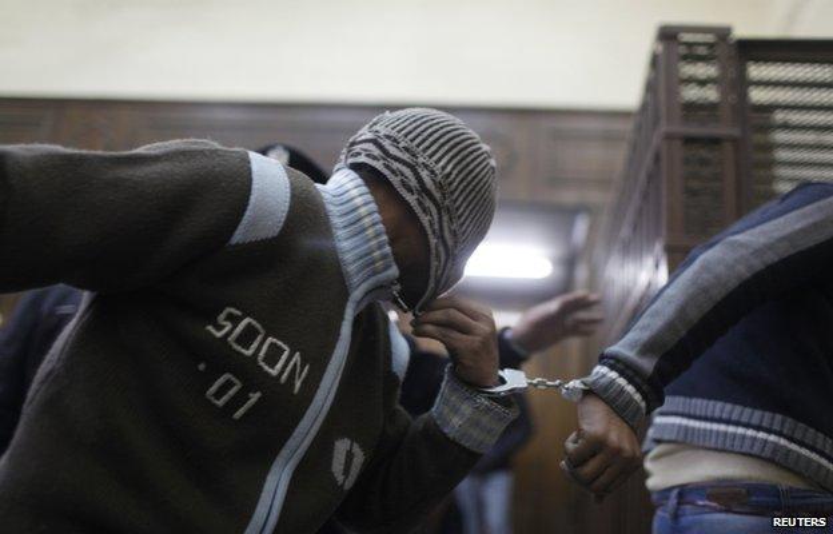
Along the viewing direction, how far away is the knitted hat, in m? About 1.43 m from the camera.
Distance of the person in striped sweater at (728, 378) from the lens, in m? It's roughly 1.51 m from the lens.
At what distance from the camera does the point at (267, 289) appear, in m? Its depth is about 1.34 m.
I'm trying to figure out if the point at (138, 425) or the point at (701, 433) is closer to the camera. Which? Pretty sure it's the point at (138, 425).
